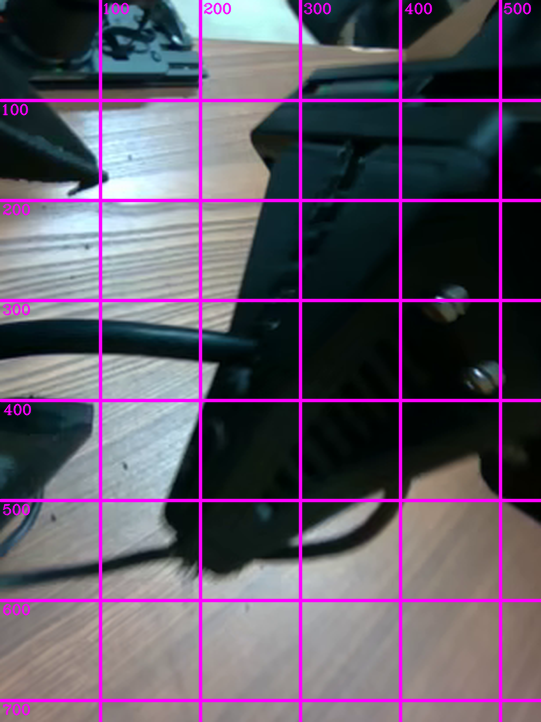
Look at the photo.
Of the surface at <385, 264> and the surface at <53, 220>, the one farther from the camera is the surface at <53, 220>.
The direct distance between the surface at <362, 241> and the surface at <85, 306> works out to 34.1 cm.
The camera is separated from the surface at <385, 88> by 10.8 cm.
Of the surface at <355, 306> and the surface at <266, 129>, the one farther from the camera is the surface at <266, 129>.
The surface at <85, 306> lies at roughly 39.8 cm from the camera.
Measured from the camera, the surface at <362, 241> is 9.0 cm away.
